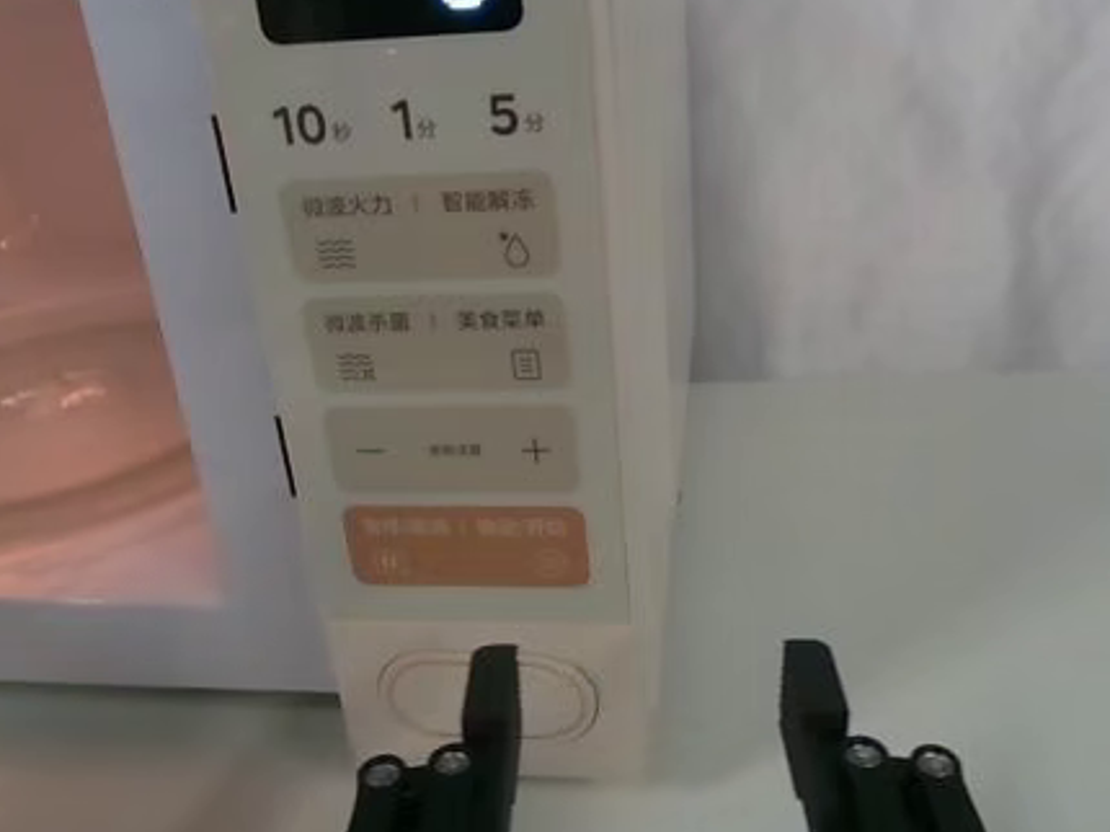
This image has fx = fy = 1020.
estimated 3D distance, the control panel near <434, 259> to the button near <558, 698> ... 0.12 m
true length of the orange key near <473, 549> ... 0.06 m
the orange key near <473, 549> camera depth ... 0.24 m
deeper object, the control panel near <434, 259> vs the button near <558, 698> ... the button
